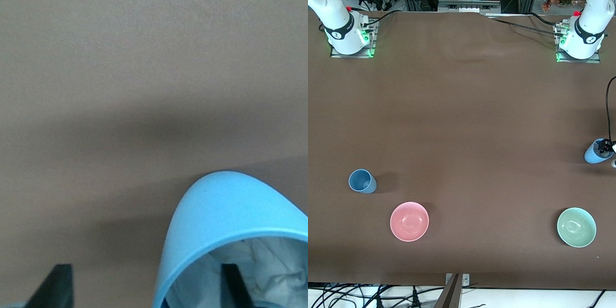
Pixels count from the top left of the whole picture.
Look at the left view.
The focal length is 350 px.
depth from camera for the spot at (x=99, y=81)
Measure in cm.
19.6 cm

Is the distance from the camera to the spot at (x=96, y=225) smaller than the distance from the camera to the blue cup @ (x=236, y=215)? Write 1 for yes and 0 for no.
0

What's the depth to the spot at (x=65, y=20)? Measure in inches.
7.4 in

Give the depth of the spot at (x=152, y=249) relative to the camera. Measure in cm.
22.2 cm

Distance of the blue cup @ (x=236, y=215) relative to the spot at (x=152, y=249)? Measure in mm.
99 mm

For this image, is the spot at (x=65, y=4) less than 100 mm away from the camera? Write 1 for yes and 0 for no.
0

